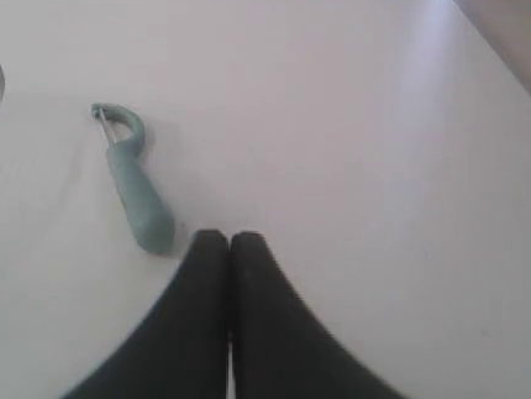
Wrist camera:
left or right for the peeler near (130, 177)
left
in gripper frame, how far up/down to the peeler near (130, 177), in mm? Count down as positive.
99
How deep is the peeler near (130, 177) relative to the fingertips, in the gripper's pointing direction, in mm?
247
